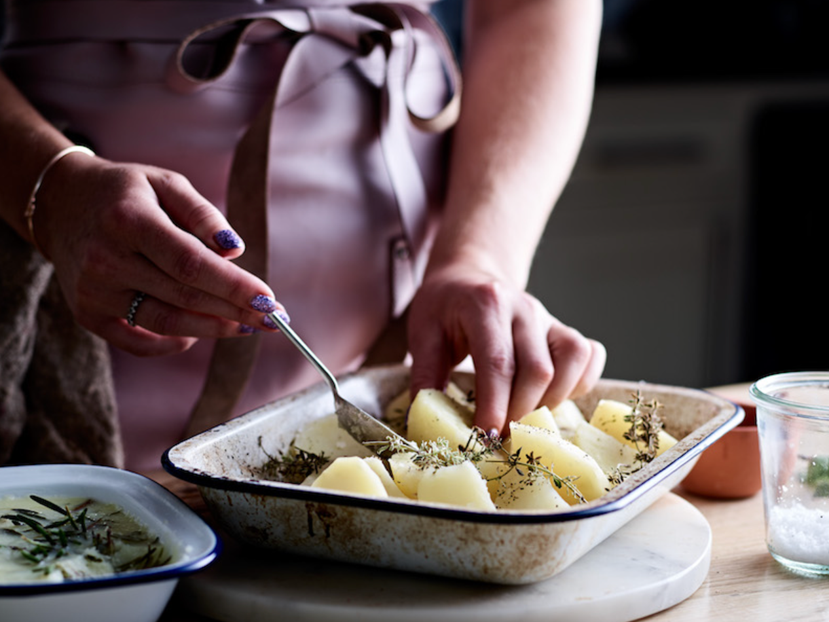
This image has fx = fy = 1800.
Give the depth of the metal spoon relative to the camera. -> about 39.3 inches
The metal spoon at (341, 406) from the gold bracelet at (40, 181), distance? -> about 8.4 inches
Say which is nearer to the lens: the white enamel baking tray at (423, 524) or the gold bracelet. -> the white enamel baking tray
